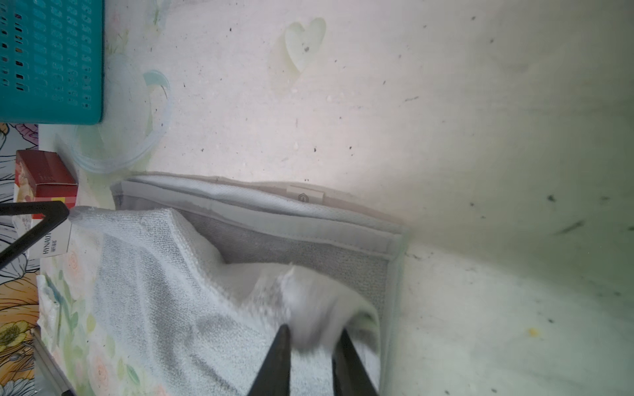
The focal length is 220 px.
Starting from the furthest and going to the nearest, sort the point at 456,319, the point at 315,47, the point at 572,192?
the point at 315,47
the point at 456,319
the point at 572,192

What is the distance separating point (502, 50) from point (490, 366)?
152mm

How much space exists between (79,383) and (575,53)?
0.724 metres

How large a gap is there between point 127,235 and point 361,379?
257 millimetres

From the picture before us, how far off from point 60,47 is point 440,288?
1.438 ft

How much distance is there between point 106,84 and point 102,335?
13.63 inches

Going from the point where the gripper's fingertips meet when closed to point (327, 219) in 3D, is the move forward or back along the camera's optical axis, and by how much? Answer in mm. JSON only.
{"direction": "forward", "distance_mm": 61}

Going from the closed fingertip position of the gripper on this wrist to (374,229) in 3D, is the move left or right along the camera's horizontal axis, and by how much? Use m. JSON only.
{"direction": "right", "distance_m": 0.041}

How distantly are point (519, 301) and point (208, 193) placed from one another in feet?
0.761

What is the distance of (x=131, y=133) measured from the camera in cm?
27.2

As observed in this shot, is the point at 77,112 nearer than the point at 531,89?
No

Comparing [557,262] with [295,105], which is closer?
[557,262]

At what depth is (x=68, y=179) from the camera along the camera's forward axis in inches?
13.91

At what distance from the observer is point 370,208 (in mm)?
143

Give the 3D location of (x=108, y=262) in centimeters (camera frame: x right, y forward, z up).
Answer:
(-27.2, 29.8, -6.6)

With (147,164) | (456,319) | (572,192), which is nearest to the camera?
(572,192)

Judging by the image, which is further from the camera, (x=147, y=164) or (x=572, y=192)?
(x=147, y=164)

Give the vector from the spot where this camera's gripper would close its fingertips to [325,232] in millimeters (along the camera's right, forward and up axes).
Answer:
(11, 61, 35)

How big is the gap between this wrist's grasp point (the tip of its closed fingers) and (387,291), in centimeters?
6.7

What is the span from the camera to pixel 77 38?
265 mm

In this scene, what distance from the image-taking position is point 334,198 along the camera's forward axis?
0.504 ft

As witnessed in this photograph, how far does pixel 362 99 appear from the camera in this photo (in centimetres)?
14.2

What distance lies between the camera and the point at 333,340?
0.279 feet

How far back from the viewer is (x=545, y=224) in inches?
4.16

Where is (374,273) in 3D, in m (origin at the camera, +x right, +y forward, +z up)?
(0.041, 0.143, -0.038)

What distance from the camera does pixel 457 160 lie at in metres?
0.121

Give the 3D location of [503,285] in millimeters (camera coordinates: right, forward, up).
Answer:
(99, 114, -37)
